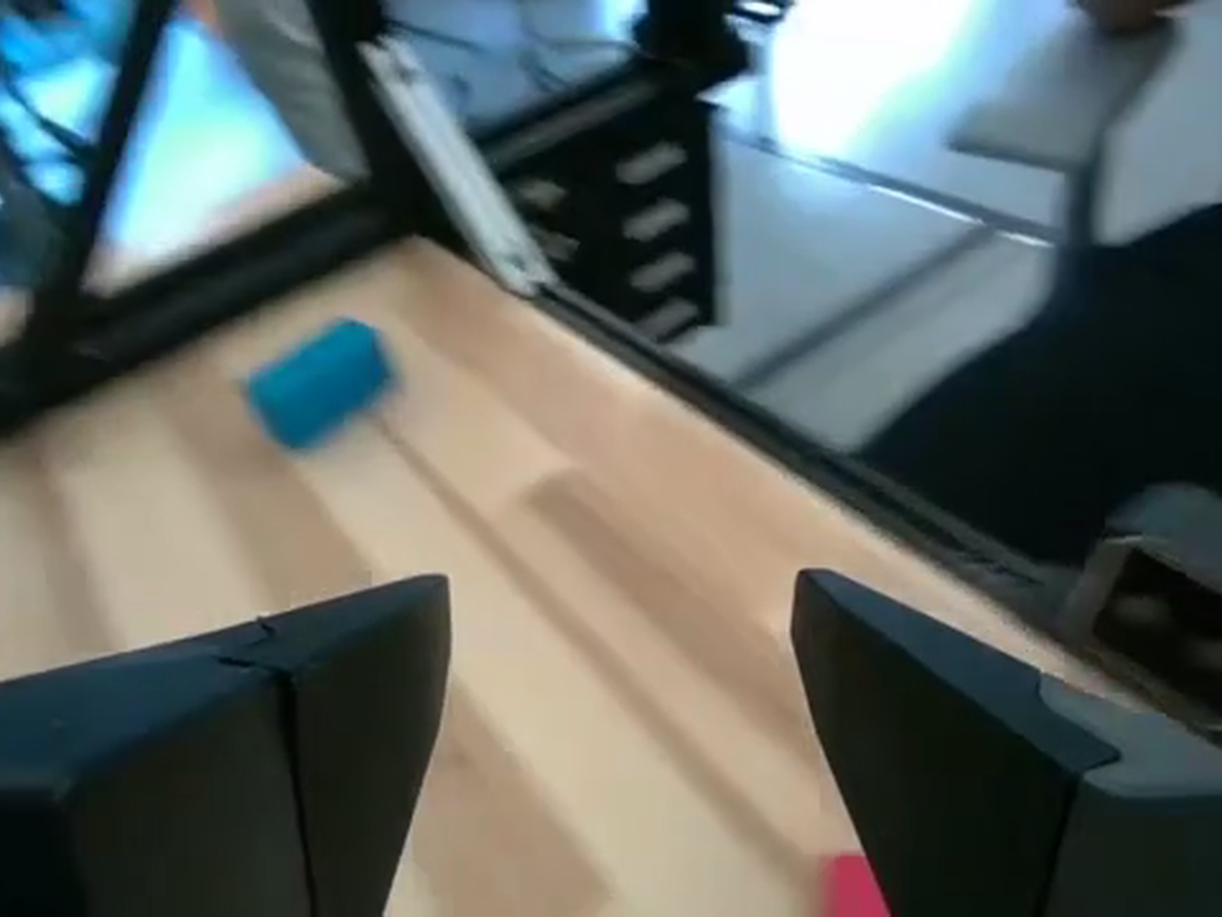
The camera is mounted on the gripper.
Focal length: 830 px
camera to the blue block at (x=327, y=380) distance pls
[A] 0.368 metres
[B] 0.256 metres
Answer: [A]
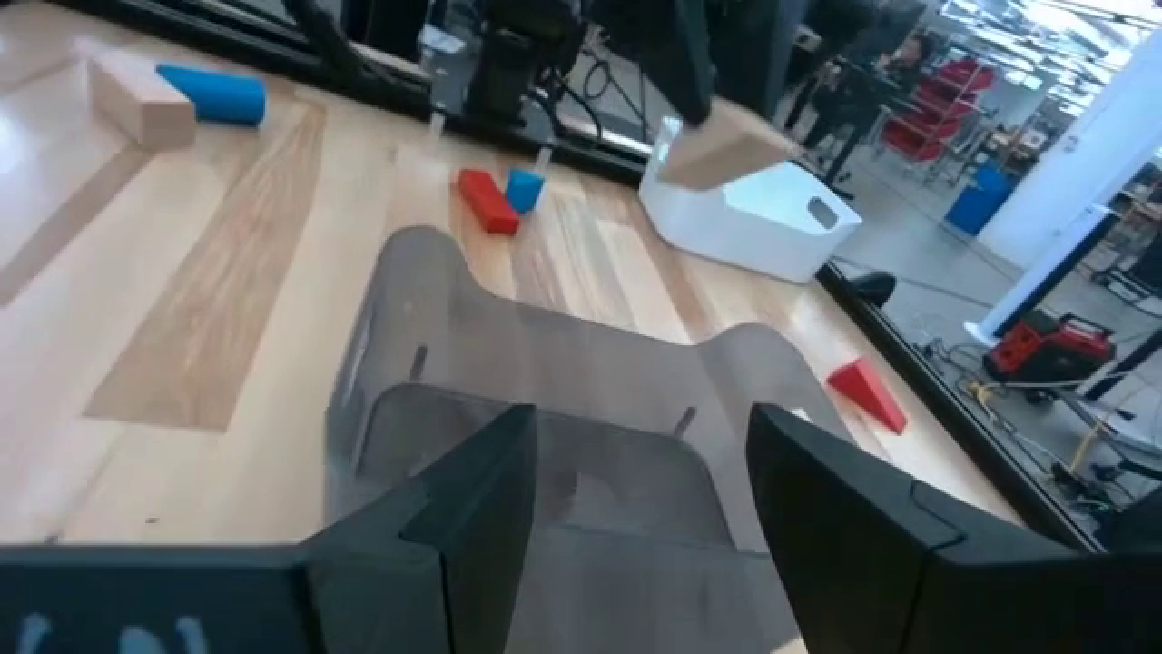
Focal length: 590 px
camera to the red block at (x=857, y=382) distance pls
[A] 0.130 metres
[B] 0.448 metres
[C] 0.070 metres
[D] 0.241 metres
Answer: [B]
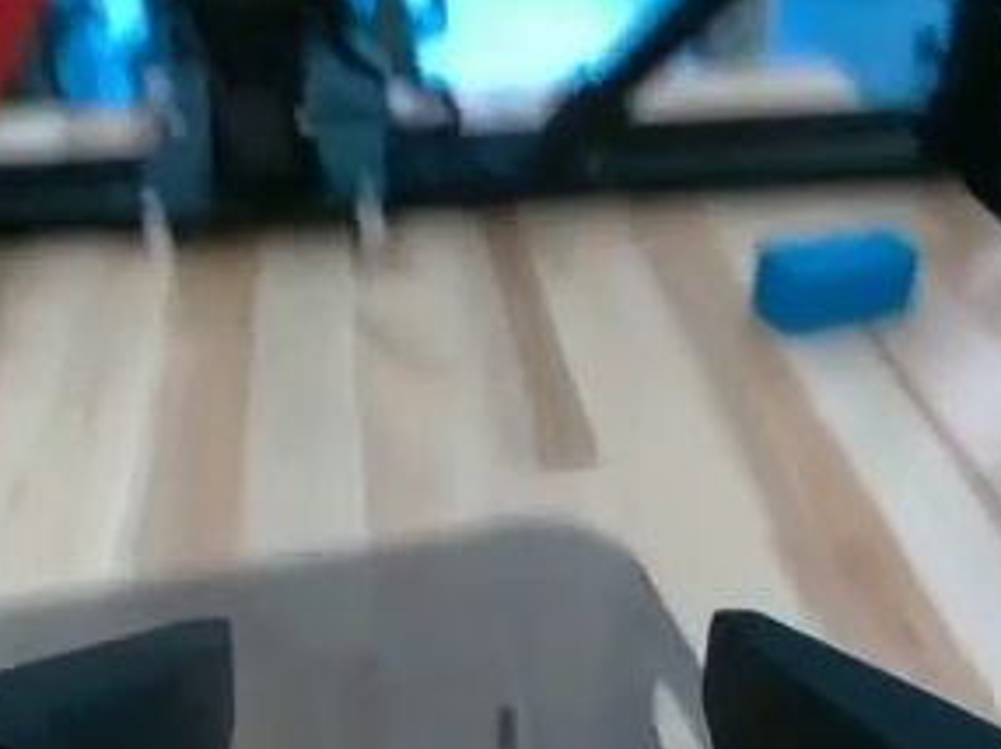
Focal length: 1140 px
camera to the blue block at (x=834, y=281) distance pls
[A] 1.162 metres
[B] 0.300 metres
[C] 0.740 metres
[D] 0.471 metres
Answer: [D]
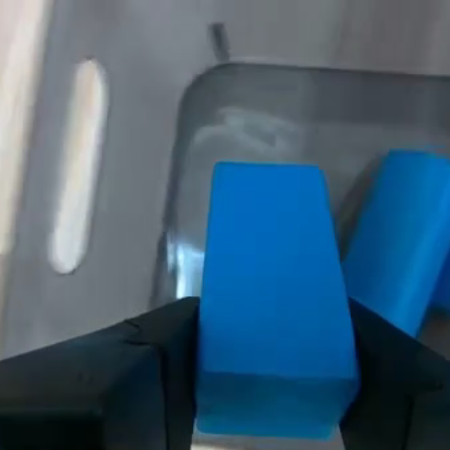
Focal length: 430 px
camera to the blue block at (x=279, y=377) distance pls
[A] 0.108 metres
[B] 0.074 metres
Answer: [B]
